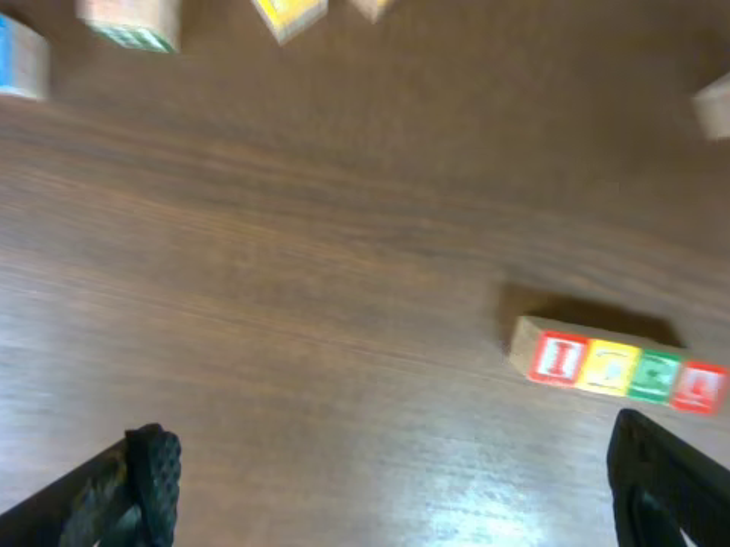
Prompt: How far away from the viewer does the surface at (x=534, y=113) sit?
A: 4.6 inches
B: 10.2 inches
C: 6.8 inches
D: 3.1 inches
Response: B

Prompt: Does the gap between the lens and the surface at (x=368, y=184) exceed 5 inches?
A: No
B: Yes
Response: B

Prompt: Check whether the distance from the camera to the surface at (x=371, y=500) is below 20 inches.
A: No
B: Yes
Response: B

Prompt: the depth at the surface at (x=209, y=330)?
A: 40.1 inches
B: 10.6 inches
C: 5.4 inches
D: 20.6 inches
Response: B

